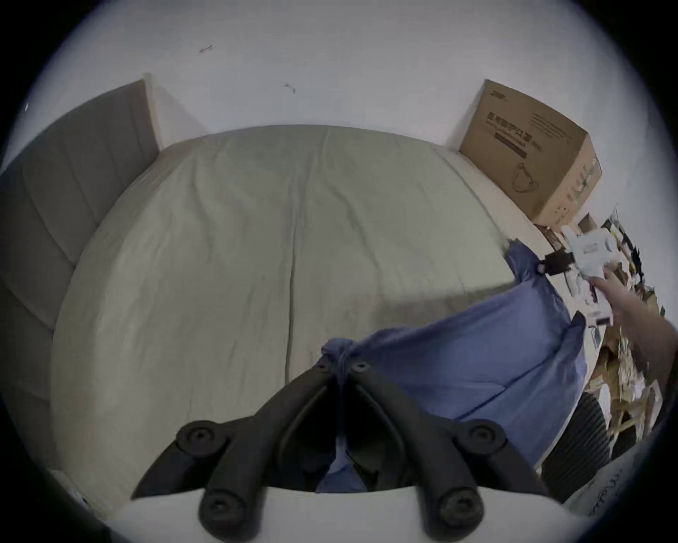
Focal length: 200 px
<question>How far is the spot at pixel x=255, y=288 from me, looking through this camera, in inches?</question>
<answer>9.1 in</answer>
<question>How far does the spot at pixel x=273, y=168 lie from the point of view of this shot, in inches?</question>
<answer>16.1 in</answer>
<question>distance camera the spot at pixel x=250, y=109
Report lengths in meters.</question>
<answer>0.576 m</answer>
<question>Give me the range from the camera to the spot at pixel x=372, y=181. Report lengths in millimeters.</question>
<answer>424 mm</answer>
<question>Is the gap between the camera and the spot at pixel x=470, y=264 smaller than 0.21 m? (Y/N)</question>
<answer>N</answer>
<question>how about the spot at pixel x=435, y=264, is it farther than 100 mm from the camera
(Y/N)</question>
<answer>Y</answer>
